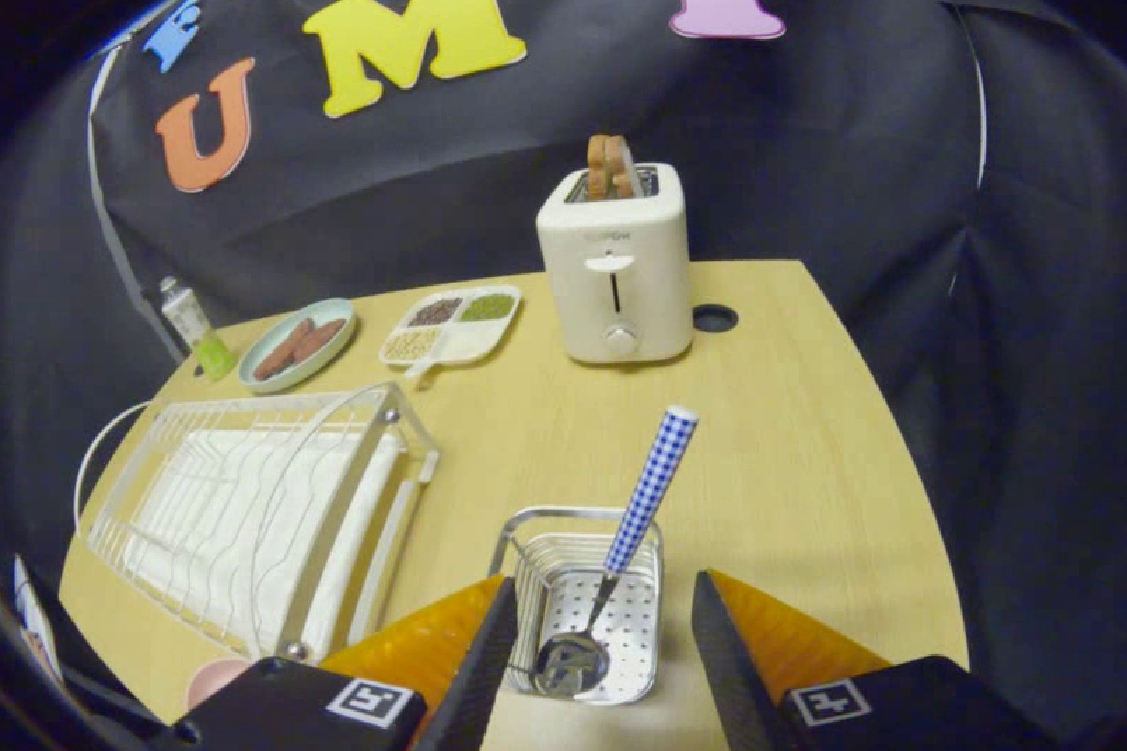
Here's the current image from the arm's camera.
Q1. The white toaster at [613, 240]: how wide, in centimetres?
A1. 11.2 centimetres.

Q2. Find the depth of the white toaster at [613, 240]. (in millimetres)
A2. 313 millimetres.

